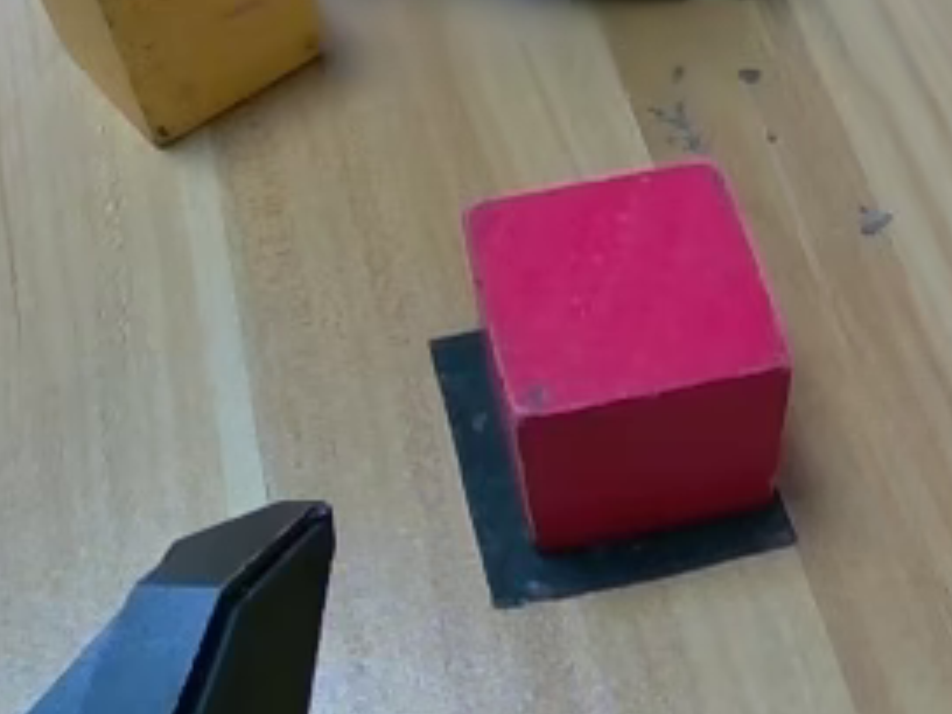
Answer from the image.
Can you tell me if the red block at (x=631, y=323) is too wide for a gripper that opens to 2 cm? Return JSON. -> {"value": true}
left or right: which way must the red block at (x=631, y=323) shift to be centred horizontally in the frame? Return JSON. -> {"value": "left"}
